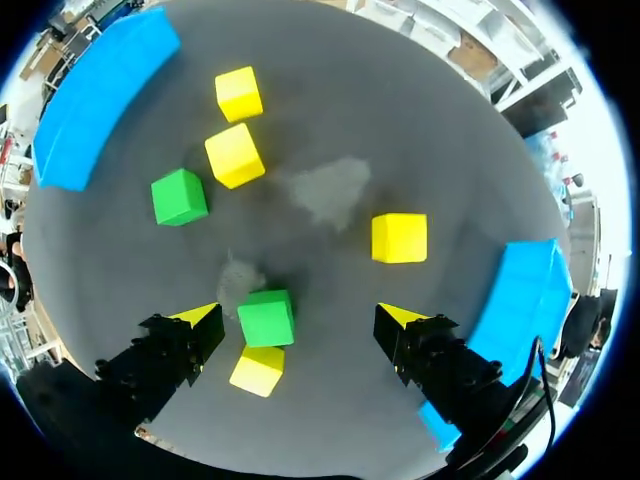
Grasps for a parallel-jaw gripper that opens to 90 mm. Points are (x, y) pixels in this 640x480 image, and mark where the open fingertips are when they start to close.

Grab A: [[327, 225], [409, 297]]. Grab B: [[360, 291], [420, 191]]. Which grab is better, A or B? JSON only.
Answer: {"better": "B", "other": "slips"}

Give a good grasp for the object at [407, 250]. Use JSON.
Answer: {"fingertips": [[348, 198], [428, 271]]}

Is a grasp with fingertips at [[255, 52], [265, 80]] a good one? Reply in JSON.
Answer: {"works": false, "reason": "finger_hits_object"}

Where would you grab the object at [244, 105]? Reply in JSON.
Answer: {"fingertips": [[211, 109], [273, 90]]}

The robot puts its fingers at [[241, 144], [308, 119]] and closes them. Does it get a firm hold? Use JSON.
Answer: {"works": false, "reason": "finger_hits_object"}

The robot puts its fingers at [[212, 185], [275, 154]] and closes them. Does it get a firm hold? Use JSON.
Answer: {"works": true}

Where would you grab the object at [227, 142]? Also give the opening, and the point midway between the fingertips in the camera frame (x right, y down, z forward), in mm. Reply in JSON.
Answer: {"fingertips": [[207, 176], [273, 145]], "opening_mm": 52, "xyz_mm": [-48, -51, 137]}

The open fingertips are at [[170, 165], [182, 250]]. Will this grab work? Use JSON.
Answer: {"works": true}

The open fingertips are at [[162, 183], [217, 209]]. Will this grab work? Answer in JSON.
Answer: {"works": true}

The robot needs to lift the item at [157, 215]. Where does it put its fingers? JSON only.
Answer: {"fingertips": [[185, 162], [189, 242]]}

